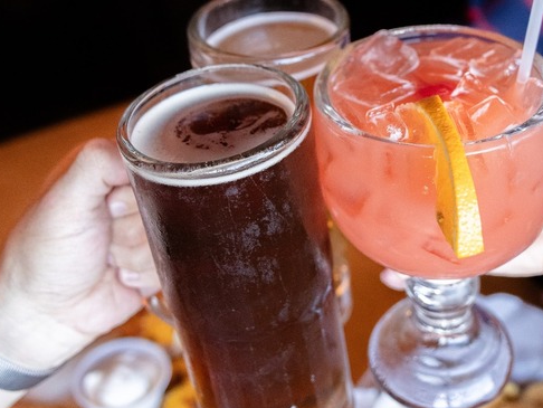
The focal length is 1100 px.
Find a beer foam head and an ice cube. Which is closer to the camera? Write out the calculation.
Beer foam head: pixel (210, 130), depth: about 48.1 cm
Ice cube: pixel (386, 55), depth: about 53.5 cm
Comparison: 48.1 < 53.5
Closer to the camera: beer foam head
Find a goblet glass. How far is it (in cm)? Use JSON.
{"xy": [405, 193], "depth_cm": 48.4}
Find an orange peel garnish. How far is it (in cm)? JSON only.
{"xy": [453, 181], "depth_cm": 45.8}
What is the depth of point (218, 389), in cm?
52.9
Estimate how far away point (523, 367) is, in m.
0.692
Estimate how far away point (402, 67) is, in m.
0.528
